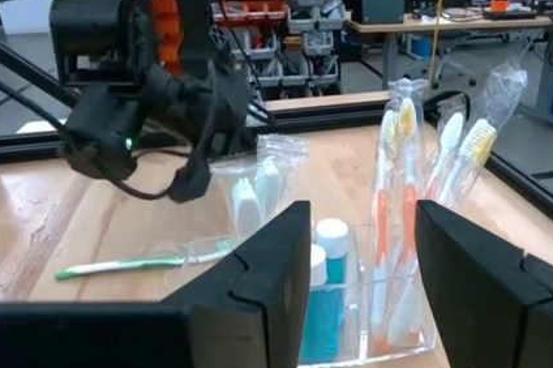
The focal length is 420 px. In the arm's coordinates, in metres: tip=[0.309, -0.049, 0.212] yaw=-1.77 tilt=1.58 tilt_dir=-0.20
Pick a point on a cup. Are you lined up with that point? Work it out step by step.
Cup: pixel (344, 298)
Where the gripper would land, going straight down: below the image
Error right in the image ≈ -0.001 m
Error up in the image ≈ 0.152 m
Image right, in the arm's axes = (cos(yaw), sin(yaw)) = (cos(-1.77), sin(-1.77)) = (-0.198, -0.980)
Image up, in the arm's axes = (-sin(yaw), cos(yaw)) = (0.980, -0.198)
Move = error right × image right + error up × image up = -0.001 × (-0.198, -0.980) + 0.152 × (0.980, -0.198) = (0.149, -0.029) m
Target = tip + move = (0.309, -0.049) + (0.149, -0.029) = (0.458, -0.078) m
Length of the move = √(0.149² + (-0.029)²) = 0.152 m
Lined up (within 0.02 m)? 0.152 ≥ 0.02, so no
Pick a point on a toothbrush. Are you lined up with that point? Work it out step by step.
Toothbrush: pixel (137, 262)
Where the gripper would land, going straight down: below the image
Error right in the image ≈ -0.200 m
Error up in the image ≈ 0.247 m
Image right, in the arm's axes = (cos(yaw), sin(yaw)) = (cos(-1.77), sin(-1.77)) = (-0.198, -0.980)
Image up, in the arm's axes = (-sin(yaw), cos(yaw)) = (0.980, -0.198)
Move = error right × image right + error up × image up = -0.200 × (-0.198, -0.980) + 0.247 × (0.980, -0.198) = (0.282, 0.147) m
Target = tip + move = (0.309, -0.049) + (0.282, 0.147) = (0.591, 0.098) m
Length of the move = √(0.282² + 0.147²) = 0.318 m
Lined up (within 0.02 m)? 0.318 ≥ 0.02, so no
